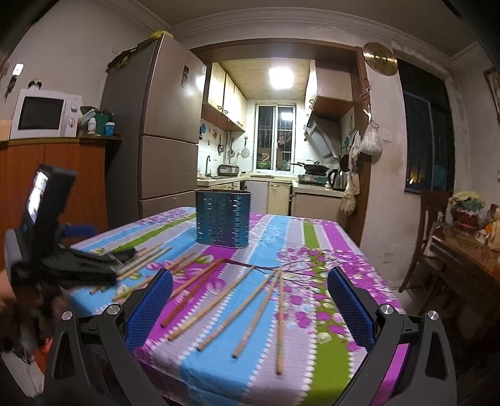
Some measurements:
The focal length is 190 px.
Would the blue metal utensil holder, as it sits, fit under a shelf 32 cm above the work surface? Yes.
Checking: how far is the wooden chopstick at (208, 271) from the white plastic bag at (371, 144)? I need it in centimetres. 136.8
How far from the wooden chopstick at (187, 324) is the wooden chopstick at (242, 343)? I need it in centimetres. 7.5
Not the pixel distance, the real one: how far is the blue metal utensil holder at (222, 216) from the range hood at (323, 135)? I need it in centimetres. 202.2
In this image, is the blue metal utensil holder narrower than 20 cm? Yes.
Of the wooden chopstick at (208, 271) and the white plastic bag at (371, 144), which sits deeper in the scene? white plastic bag
